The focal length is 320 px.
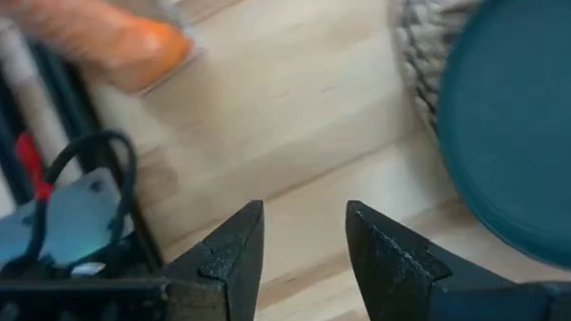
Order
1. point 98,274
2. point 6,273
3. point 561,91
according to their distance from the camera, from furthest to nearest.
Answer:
1. point 561,91
2. point 98,274
3. point 6,273

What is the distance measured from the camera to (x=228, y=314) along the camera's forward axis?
61 mm

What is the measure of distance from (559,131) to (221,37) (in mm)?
244

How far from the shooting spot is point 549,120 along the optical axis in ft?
0.72

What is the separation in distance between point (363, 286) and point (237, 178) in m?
0.16

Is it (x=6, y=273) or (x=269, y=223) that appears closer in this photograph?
(x=6, y=273)

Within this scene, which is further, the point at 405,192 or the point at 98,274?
the point at 405,192

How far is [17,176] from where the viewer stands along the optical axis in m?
0.23

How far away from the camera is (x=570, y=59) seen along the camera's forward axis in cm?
21.9

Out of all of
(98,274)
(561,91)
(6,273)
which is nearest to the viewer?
(6,273)

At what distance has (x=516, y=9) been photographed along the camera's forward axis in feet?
0.69

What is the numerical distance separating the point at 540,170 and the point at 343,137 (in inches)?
5.17

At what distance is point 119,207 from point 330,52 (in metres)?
0.18

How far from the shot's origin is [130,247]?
0.21 meters

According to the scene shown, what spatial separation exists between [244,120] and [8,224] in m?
0.18

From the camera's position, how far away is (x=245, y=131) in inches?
9.40

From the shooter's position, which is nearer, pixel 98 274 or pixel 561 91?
pixel 98 274

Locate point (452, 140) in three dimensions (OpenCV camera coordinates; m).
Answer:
(0.106, -0.013, 0.207)

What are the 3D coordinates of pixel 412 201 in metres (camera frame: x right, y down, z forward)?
(0.091, 0.030, 0.234)

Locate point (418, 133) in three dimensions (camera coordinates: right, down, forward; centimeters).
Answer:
(9.5, -2.0, 23.4)

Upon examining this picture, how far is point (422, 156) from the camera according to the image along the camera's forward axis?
234mm

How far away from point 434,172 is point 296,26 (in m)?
0.15

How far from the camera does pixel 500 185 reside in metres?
0.21
